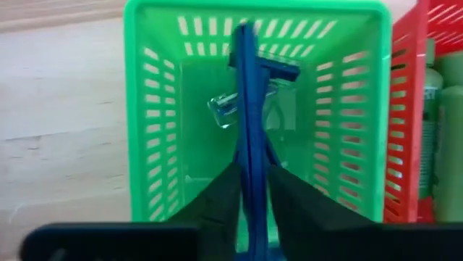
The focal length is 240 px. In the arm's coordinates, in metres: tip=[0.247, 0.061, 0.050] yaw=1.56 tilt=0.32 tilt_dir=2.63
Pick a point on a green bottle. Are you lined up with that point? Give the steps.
Green bottle: pixel (447, 185)
Spot straight below the gripper: (255, 173)
Gap right in the picture ≈ 0.120 m
Gap up in the picture ≈ -0.015 m
Picture right, in the arm's axes = (cos(yaw), sin(yaw)) = (cos(1.56), sin(1.56)) = (0.011, 1.000)
Picture up, in the arm's axes = (-sin(yaw), cos(yaw)) = (-1.000, 0.011)
Move = gap right · picture right + gap up · picture up = 0.120 · (0.011, 1.000) + (-0.015) · (-1.000, 0.011) = (0.016, 0.120) m
Target = tip + move = (0.247, 0.061) + (0.016, 0.120) = (0.263, 0.181) m
Length of the move = √(0.016² + 0.120²) = 0.121 m
Lined up (within 0.02 m)? 0.121 ≥ 0.02, so no
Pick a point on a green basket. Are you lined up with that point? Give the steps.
Green basket: pixel (325, 120)
Spot straight below the gripper: (255, 173)
Gap right in the picture ≈ 0.052 m
Gap up in the picture ≈ 0.025 m
Picture right, in the arm's axes = (cos(yaw), sin(yaw)) = (cos(1.56), sin(1.56)) = (0.011, 1.000)
Picture up, in the arm's axes = (-sin(yaw), cos(yaw)) = (-1.000, 0.011)
Move = gap right · picture right + gap up · picture up = 0.052 · (0.011, 1.000) + 0.025 · (-1.000, 0.011) = (-0.024, 0.052) m
Target = tip + move = (0.247, 0.061) + (-0.024, 0.052) = (0.223, 0.113) m
Length of the move = √((-0.024)² + 0.052²) = 0.057 m
Lined up (within 0.02 m)? 0.057 ≥ 0.02, so no
